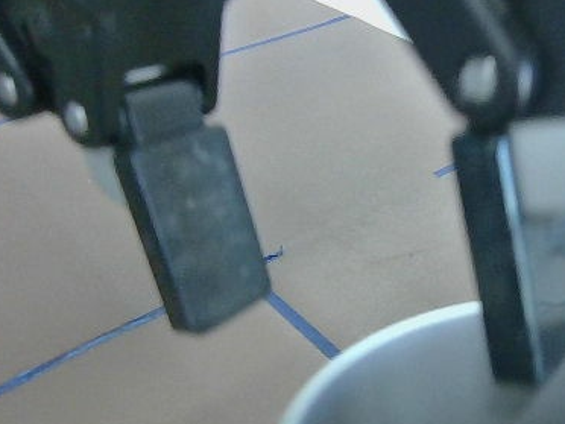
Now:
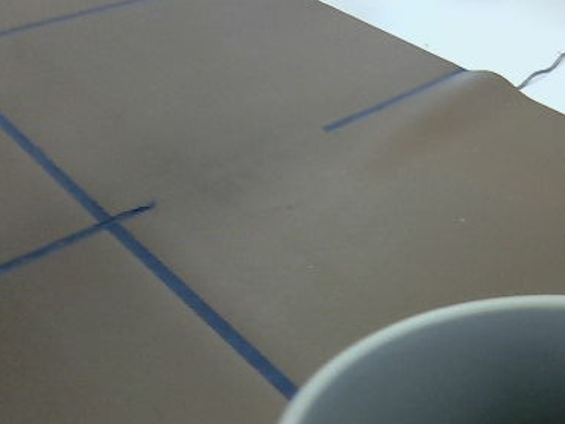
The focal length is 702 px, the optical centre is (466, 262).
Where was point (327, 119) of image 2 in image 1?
[437, 164]
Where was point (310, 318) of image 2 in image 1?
hidden
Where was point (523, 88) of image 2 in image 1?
out of view
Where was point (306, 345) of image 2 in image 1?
hidden
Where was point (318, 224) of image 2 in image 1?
[440, 271]
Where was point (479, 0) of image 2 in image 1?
hidden
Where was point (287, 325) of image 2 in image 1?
hidden
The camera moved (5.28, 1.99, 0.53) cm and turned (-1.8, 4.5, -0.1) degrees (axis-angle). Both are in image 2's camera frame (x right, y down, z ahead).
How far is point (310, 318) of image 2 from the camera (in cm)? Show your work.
Match in image 1: hidden, so can't triangulate
Depth by eye ≈ 47.6 cm
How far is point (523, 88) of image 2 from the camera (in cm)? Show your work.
Match in image 1: out of view, so can't triangulate
Depth by eye ≈ 97.1 cm
